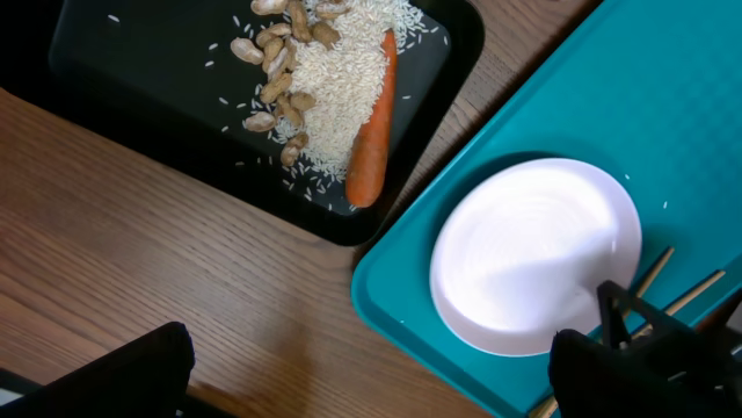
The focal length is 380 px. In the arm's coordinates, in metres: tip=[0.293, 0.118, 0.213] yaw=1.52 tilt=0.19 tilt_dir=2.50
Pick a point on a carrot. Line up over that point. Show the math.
Carrot: at (366, 167)
Spot straight below the gripper: (341, 173)
Error right in the image ≈ 0.018 m
Error up in the image ≈ 0.009 m
Image right, in the arm's axes = (cos(yaw), sin(yaw)) = (cos(1.52), sin(1.52)) = (0.051, 0.999)
Image up, in the arm's axes = (-sin(yaw), cos(yaw)) = (-0.999, 0.051)
Move = error right × image right + error up × image up = 0.018 × (0.051, 0.999) + 0.009 × (-0.999, 0.051) = (-0.008, 0.018) m
New position = tip + move = (0.293, 0.118) + (-0.008, 0.018) = (0.285, 0.136) m
Length of the move = √((-0.008)² + 0.018²) = 0.01970 m
Lined up before the move (within 0.02 m)? 0.01970 < 0.02, so yes
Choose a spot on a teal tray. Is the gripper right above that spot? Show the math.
Teal tray: at (627, 105)
Spot straight below the gripper: (341, 173)
Error right in the image ≈ 0.235 m
Error up in the image ≈ 0.055 m
Image right, in the arm's axes = (cos(yaw), sin(yaw)) = (cos(1.52), sin(1.52)) = (0.051, 0.999)
Image up, in the arm's axes = (-sin(yaw), cos(yaw)) = (-0.999, 0.051)
Move = error right × image right + error up × image up = 0.235 × (0.051, 0.999) + 0.055 × (-0.999, 0.051) = (-0.043, 0.238) m
New position = tip + move = (0.293, 0.118) + (-0.043, 0.238) = (0.250, 0.356) m
Length of the move = √((-0.043)² + 0.238²) = 0.242 m
Lined up (within 0.02 m)? 0.242 ≥ 0.02, so no
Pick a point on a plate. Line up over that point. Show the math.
Plate: at (539, 238)
Spot straight below the gripper: (341, 173)
Error right in the image ≈ 0.173 m
Error up in the image ≈ -0.059 m
Image right, in the arm's axes = (cos(yaw), sin(yaw)) = (cos(1.52), sin(1.52)) = (0.051, 0.999)
Image up, in the arm's axes = (-sin(yaw), cos(yaw)) = (-0.999, 0.051)
Move = error right × image right + error up × image up = 0.173 × (0.051, 0.999) + (-0.059) × (-0.999, 0.051) = (0.068, 0.170) m
New position = tip + move = (0.293, 0.118) + (0.068, 0.170) = (0.361, 0.288) m
Length of the move = √(0.068² + 0.170²) = 0.183 m
Lined up before the move (within 0.02 m)? 0.183 ≥ 0.02, so no
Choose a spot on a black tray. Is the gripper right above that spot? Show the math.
Black tray: at (114, 74)
Spot straight below the gripper: (341, 173)
Error right in the image ≈ -0.160 m
Error up in the image ≈ 0.073 m
Image right, in the arm's axes = (cos(yaw), sin(yaw)) = (cos(1.52), sin(1.52)) = (0.051, 0.999)
Image up, in the arm's axes = (-sin(yaw), cos(yaw)) = (-0.999, 0.051)
Move = error right × image right + error up × image up = -0.160 × (0.051, 0.999) + 0.073 × (-0.999, 0.051) = (-0.081, -0.156) m
New position = tip + move = (0.293, 0.118) + (-0.081, -0.156) = (0.212, -0.038) m
Length of the move = √((-0.081)² + (-0.156)²) = 0.176 m
Lined up (within 0.02 m)? 0.176 ≥ 0.02, so no
